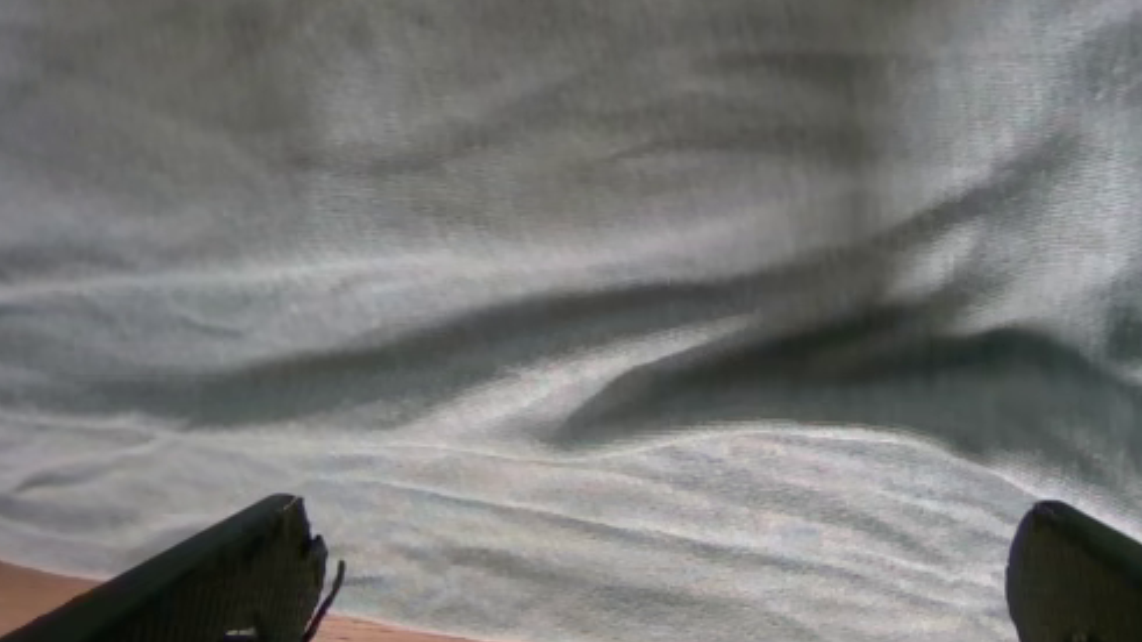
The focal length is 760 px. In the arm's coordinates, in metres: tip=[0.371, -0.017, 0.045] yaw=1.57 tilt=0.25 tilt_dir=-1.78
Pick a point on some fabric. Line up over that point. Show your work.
Fabric: pixel (687, 224)
Spot straight below the gripper: (734, 342)
Error right in the image ≈ -0.010 m
Error up in the image ≈ 0.023 m
Image right, in the arm's axes = (cos(yaw), sin(yaw)) = (cos(1.57), sin(1.57)) = (0.001, 1.000)
Image up, in the arm's axes = (-sin(yaw), cos(yaw)) = (-1.000, 0.001)
Move = error right * image right + error up * image up = -0.010 * (0.001, 1.000) + 0.023 * (-1.000, 0.001) = (-0.023, -0.010) m
New position = tip + move = (0.371, -0.017) + (-0.023, -0.010) = (0.348, -0.027) m
Distance to move = sqrt((-0.023)^2 + (-0.010)^2) = 0.025 m
Lined up before the move (within 0.02 m)? 0.025 >= 0.02, so no
